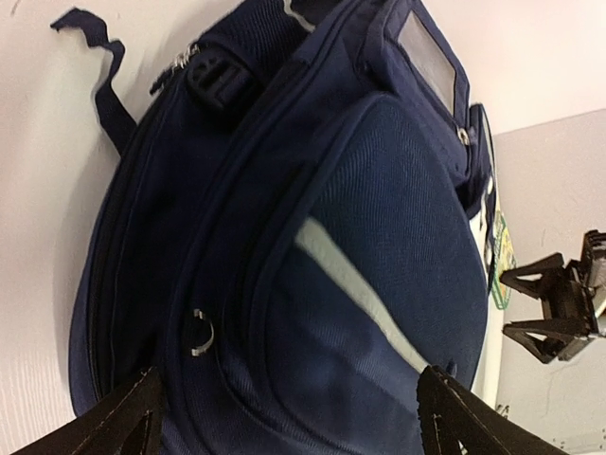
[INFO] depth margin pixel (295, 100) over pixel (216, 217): 3 centimetres
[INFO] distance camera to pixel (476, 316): 21 centimetres
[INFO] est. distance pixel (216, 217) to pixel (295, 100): 7 centimetres
